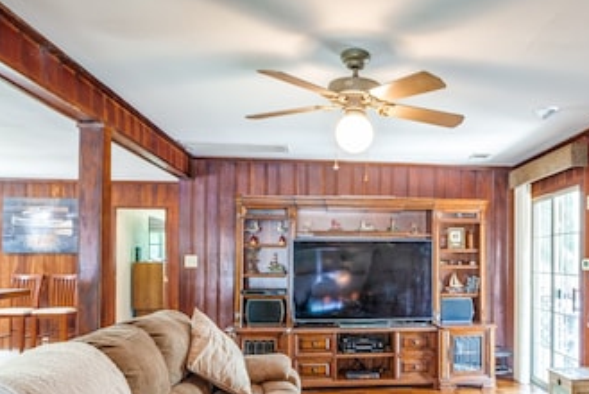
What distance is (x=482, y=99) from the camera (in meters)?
3.33

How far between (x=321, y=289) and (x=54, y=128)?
2.62m

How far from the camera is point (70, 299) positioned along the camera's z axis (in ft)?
22.5

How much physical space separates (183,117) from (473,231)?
309 centimetres

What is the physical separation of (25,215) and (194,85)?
458 cm

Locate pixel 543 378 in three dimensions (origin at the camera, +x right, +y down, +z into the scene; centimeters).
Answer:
(250, 182, 473)

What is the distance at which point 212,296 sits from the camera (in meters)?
5.54

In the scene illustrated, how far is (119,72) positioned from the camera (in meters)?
3.21

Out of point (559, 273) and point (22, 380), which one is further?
point (559, 273)

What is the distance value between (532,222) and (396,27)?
3.58 meters

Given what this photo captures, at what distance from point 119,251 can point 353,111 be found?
5.51 m

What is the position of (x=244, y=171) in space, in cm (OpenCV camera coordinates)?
(-48, -25, 564)

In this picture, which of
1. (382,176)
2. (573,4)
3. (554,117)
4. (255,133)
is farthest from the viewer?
(382,176)

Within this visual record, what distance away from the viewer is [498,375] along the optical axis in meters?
5.14

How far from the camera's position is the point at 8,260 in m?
7.00

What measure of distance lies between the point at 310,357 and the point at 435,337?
49.0 inches

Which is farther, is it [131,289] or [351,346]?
[131,289]

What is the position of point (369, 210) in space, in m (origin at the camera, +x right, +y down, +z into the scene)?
(0.83, 0.15, 5.51)

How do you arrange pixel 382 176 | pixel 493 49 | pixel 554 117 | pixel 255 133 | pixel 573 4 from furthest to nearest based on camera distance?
pixel 382 176, pixel 255 133, pixel 554 117, pixel 493 49, pixel 573 4

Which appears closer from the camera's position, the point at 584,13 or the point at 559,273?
the point at 584,13

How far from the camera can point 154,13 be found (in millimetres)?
2434

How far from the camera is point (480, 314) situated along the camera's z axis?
512cm

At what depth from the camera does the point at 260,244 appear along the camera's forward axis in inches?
214
